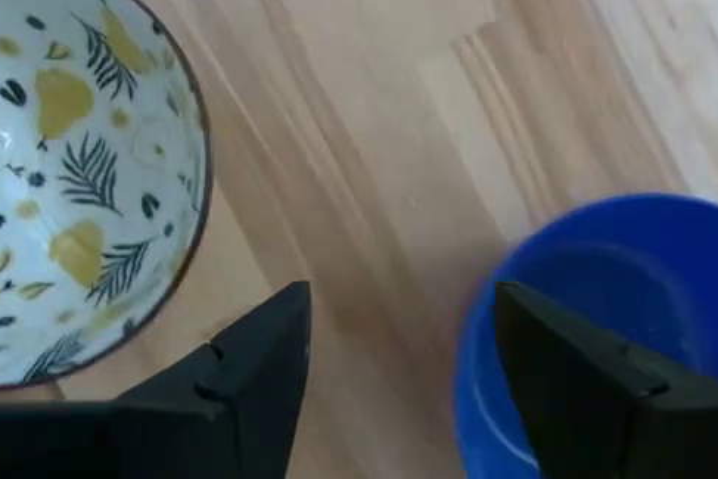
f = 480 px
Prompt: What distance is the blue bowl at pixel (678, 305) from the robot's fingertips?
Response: 12.1 cm.

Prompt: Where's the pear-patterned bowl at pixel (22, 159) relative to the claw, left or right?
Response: Left.

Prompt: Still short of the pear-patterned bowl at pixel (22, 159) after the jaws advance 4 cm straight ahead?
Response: Yep.

